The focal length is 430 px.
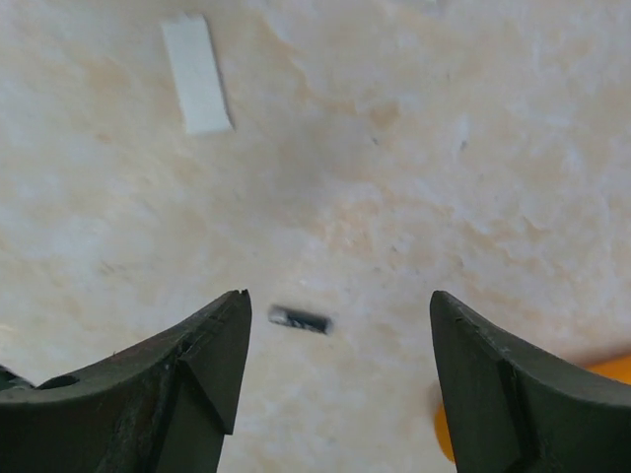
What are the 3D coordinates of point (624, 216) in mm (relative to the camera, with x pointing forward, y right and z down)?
(303, 234, -15)

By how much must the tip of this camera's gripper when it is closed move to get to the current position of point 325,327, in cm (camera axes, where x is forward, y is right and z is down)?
(14.2, 0.0, 4.1)

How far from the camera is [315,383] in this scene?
0.306 meters

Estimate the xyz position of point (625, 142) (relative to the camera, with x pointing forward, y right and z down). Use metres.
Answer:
(0.288, 0.223, -0.068)

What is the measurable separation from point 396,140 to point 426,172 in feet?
0.098

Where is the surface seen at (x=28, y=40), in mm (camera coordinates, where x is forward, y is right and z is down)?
(234, -150, -103)

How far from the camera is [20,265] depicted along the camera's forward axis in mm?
262

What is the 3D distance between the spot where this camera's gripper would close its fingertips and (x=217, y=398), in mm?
53

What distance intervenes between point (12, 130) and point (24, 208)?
0.142 feet

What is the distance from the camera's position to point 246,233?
27.3 cm

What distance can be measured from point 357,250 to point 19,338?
21.7cm

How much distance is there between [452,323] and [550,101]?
231 millimetres

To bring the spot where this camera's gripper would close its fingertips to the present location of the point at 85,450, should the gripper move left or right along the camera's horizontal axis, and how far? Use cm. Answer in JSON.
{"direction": "left", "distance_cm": 3.8}

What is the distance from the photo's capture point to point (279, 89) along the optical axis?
254 millimetres

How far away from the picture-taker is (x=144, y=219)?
0.866ft

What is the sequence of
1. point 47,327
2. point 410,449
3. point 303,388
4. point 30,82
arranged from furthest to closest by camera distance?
point 410,449, point 303,388, point 47,327, point 30,82

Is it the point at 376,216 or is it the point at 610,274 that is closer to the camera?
the point at 376,216

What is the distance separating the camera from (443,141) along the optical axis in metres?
0.273

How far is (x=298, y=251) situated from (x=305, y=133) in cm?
7.5

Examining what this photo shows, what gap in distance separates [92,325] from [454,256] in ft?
0.793

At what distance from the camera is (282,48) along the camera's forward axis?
248 millimetres

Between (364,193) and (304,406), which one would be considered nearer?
(364,193)

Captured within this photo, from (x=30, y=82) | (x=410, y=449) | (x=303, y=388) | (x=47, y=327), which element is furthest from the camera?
(x=410, y=449)

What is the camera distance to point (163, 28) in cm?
23.9

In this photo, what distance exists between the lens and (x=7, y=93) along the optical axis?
239 millimetres

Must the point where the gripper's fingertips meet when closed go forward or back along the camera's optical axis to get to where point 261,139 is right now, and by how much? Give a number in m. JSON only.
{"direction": "forward", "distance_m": 0.111}

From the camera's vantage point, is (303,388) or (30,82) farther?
(303,388)
